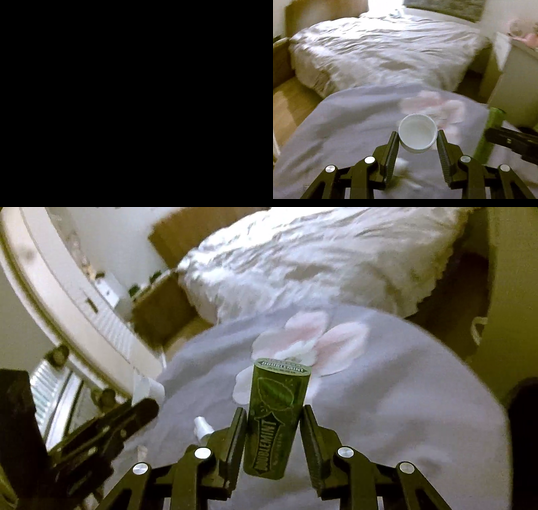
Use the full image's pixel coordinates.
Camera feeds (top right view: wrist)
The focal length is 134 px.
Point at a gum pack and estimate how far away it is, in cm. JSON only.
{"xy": [484, 147], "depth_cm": 16.2}
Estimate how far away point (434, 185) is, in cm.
17.7
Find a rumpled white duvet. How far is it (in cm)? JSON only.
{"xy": [382, 53], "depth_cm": 67.7}
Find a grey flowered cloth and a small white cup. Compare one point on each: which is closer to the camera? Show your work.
Grey flowered cloth: pixel (339, 141), depth ≈ 20.6 cm
Small white cup: pixel (418, 135), depth ≈ 12.0 cm
Comparison: 12.0 < 20.6
Closer: small white cup
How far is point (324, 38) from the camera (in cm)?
100.7
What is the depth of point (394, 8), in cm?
180.4
